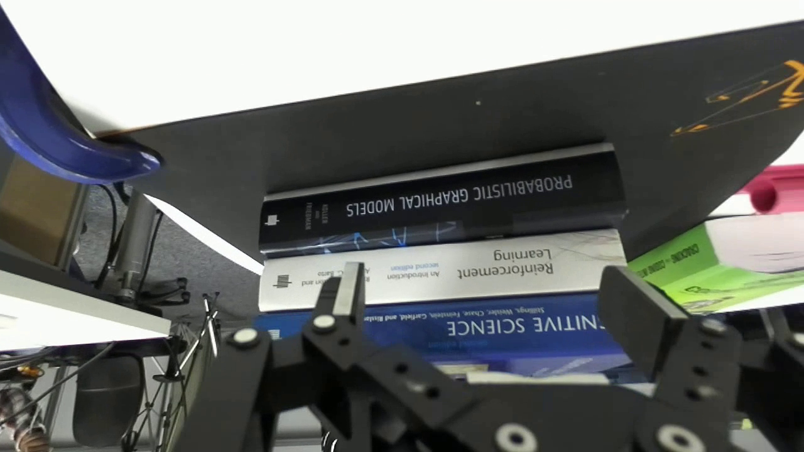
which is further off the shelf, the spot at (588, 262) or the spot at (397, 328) the spot at (397, 328)
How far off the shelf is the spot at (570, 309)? 3.8 inches
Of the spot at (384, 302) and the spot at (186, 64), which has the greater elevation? the spot at (384, 302)
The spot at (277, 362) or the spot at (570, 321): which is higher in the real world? the spot at (277, 362)
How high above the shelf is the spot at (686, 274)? 1.4 inches
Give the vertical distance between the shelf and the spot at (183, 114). 0.0 inches
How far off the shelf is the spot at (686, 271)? 1.3 inches
